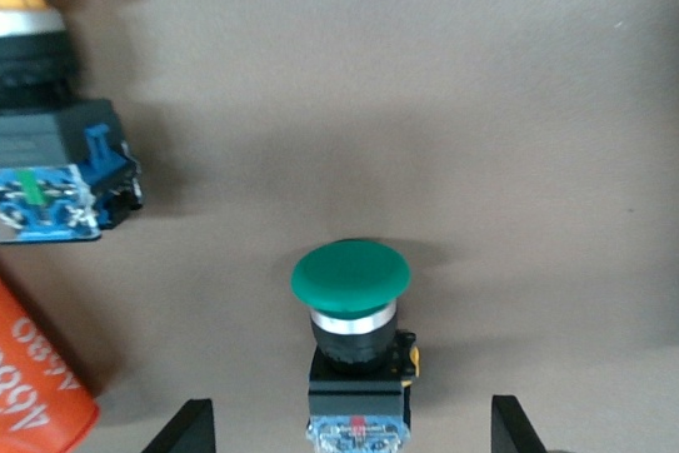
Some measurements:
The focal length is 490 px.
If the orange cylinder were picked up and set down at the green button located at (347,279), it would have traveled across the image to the right.
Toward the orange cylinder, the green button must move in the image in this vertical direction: down.
